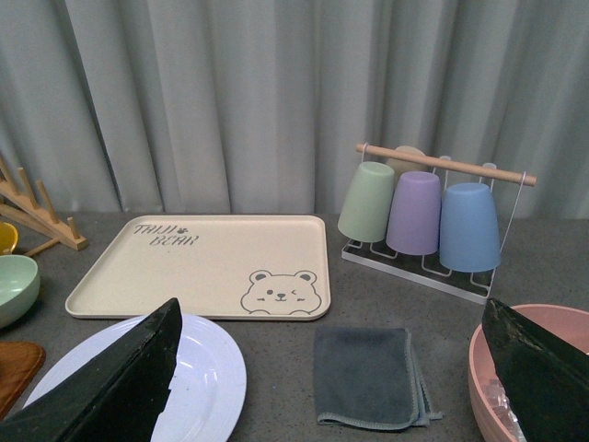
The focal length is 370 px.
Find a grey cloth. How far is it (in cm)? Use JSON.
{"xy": [367, 378], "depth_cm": 41.0}
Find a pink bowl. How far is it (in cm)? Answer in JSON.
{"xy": [563, 324], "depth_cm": 38.1}
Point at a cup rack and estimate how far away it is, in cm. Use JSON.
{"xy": [446, 163], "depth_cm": 52.7}
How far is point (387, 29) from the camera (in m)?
0.612
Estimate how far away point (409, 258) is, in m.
0.606
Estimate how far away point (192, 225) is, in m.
0.732
